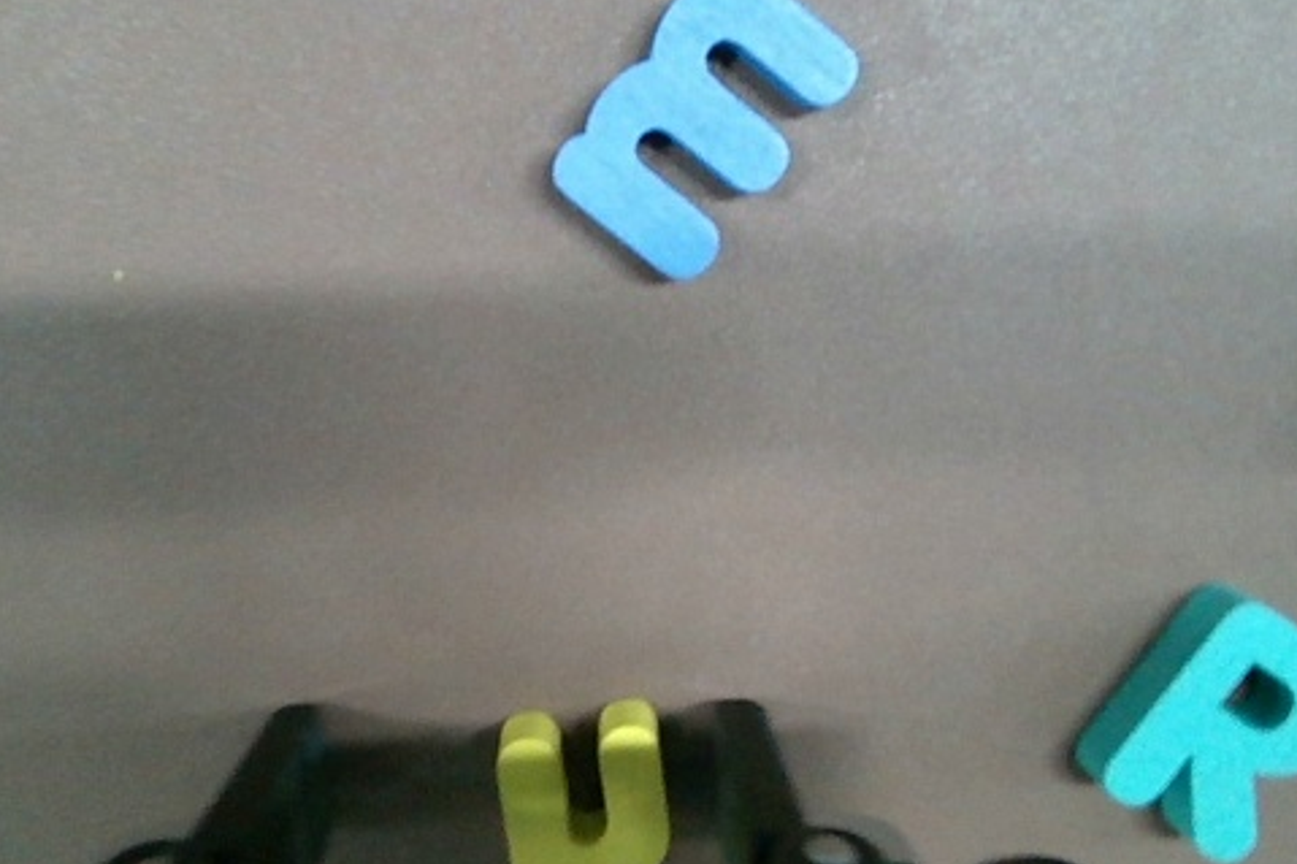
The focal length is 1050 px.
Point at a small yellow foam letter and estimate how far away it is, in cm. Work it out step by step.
Position in the image: (569, 854)
Edge pixels: (507, 837), (668, 816)
Apparent span = √((668 − 507)² + (837 − 816)²) = 162 px
Physical span ≈ 2.3 cm
Depth = focal length × physical span / apparent span = 1050 × 2.3 / 162 = 14.9 cm
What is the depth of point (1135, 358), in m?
0.144
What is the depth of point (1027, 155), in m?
0.139
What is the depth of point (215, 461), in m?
0.146
